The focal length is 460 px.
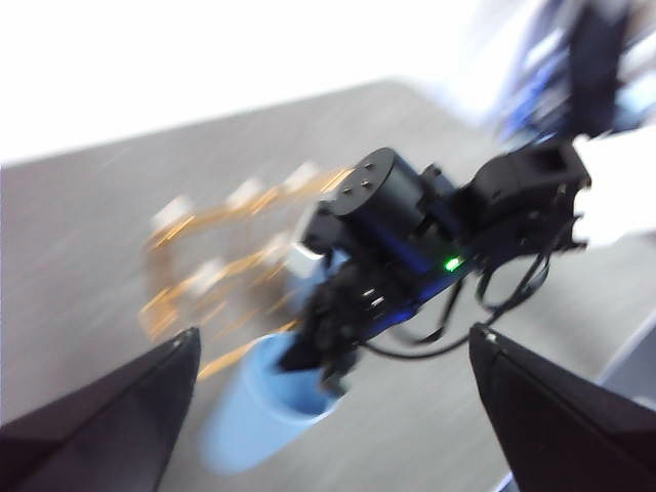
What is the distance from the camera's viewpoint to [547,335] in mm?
651

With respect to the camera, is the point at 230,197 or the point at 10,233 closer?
the point at 10,233

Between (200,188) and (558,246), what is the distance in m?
0.576

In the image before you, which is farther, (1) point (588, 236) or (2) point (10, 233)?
(2) point (10, 233)

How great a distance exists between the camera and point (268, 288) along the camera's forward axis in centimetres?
63.5

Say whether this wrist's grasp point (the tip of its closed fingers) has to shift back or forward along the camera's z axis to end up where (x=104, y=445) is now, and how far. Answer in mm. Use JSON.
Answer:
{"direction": "back", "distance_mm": 47}

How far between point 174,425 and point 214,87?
2.779 ft

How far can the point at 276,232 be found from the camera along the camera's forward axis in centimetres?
71.7

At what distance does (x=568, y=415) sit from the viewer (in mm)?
87

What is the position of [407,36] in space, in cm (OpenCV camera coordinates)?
(16.6, -48.7, 108.1)

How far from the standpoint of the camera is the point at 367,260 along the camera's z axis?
33.3 centimetres

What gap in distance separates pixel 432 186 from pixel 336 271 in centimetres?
10.0

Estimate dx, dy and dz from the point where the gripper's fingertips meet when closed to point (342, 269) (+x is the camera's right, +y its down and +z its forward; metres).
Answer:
(0.006, -0.010, 0.221)

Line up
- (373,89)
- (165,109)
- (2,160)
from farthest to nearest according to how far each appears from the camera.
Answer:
(373,89)
(165,109)
(2,160)

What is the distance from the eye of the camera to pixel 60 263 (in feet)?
2.007

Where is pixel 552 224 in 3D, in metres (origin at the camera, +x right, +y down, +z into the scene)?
(0.150, -0.015, 0.323)

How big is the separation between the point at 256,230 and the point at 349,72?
20.40 inches

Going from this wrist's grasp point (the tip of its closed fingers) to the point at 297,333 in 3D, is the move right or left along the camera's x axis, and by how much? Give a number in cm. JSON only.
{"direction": "left", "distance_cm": 3.2}

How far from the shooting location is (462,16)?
3.776 ft

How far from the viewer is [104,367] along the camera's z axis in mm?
522

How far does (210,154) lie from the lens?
2.702 ft

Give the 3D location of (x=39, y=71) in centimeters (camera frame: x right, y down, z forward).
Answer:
(-42.5, -25.2, 66.9)

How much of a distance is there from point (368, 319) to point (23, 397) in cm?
38.9

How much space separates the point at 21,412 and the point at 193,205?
359mm

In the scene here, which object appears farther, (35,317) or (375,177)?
(35,317)

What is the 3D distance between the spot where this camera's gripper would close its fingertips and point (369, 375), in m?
0.453

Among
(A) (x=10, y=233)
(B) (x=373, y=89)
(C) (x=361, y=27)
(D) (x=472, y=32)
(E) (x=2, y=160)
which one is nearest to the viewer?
(A) (x=10, y=233)
